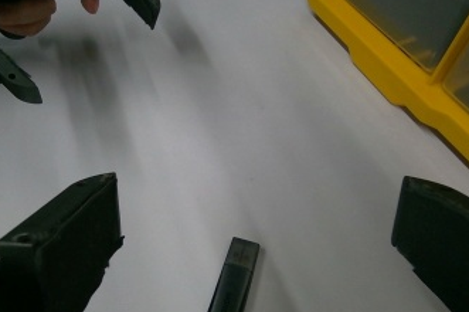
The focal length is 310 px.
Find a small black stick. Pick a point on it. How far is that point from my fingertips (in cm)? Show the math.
Where the fingertips would meet: at (249, 181), depth ≈ 11.2 cm
Small black stick: at (230, 284), depth ≈ 16.1 cm
Forward = object depth - fingertip depth = 16.1 - 11.2 = 4.9 cm
Right of the fingertips ≈ -0.6 cm
Down from the fingertips ≈ 5.7 cm
Total distance = sqrt(forward^2 + right^2 + down^2) = sqrt(4.9^2 + (-0.6)^2 + 5.7^2) = 7.5 cm
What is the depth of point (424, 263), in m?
0.079
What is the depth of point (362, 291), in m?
0.160
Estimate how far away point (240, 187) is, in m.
0.199
